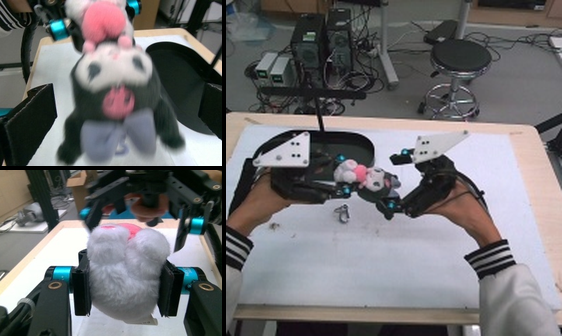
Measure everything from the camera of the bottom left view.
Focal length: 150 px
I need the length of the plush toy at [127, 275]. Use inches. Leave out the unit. 2.3
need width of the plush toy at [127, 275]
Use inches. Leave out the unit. 1.5
